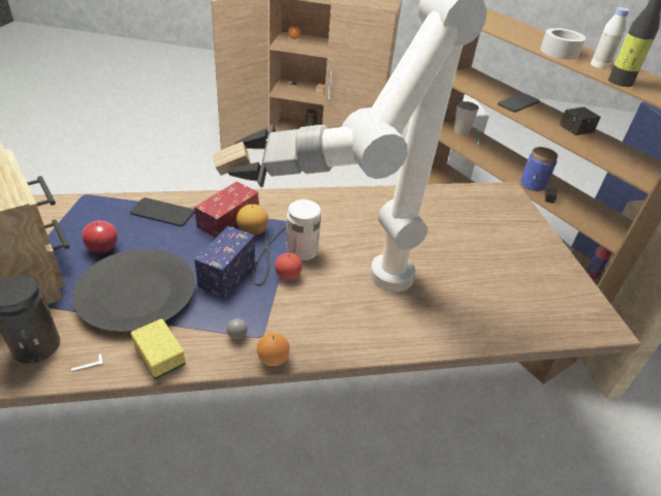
What's the distance to the spot at (262, 227) from the camera position (metres)? Answer in JSON. Answer: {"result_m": 1.23}
What's the distance to the block located at (230, 158) from the camera position (metres)? Answer in JSON. Answer: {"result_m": 0.83}
What's the distance to the box located at (225, 260) from the camera position (metres)? Answer in JSON. Answer: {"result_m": 1.07}
